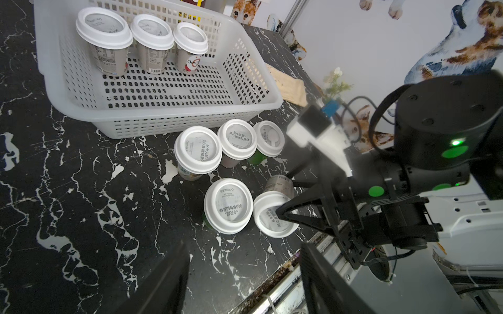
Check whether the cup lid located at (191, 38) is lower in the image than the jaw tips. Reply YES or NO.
NO
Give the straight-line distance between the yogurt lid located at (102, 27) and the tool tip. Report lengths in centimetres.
37.8
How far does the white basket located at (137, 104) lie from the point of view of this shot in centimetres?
32.6
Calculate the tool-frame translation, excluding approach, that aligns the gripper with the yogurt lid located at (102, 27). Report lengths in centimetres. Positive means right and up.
(-22.9, +12.9)
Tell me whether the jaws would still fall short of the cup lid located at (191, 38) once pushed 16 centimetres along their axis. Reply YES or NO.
YES
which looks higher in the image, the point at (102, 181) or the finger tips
the point at (102, 181)
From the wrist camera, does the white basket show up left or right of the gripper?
left
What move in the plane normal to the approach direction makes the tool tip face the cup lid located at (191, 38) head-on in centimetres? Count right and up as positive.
(-11.4, +12.2)
